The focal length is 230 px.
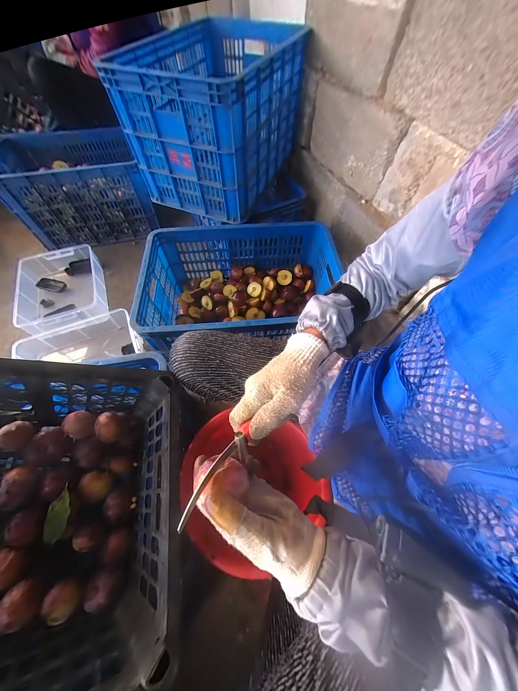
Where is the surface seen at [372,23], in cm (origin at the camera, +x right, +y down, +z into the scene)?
(25.2, -71.2, 50.4)

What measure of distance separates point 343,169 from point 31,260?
122.7 centimetres

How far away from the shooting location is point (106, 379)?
0.343 m

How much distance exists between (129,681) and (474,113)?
0.936 meters

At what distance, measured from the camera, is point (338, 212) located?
0.800 metres

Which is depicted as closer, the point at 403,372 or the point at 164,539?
the point at 403,372

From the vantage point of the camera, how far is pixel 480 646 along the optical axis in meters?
0.158

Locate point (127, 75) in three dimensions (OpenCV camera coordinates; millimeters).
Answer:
(-297, -611, 515)

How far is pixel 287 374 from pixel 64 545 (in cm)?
51.0

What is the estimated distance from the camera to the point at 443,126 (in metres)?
0.459

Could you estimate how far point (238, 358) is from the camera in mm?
363

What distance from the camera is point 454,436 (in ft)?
0.505

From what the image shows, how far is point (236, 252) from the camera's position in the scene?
30.52 inches

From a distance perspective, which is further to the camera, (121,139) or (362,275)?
(121,139)

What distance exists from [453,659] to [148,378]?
411 millimetres

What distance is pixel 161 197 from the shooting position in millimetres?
755

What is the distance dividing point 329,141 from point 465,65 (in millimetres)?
395

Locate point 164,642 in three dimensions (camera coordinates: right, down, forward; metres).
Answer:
(-0.099, 0.312, 0.239)

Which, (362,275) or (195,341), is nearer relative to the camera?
(362,275)

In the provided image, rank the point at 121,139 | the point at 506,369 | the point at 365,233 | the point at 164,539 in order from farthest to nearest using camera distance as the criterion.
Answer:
the point at 121,139 > the point at 365,233 > the point at 164,539 > the point at 506,369

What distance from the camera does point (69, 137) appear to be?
1030mm

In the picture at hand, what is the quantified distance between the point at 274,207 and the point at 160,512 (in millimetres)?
839

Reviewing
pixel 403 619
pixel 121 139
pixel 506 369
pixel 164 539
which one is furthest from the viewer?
pixel 121 139
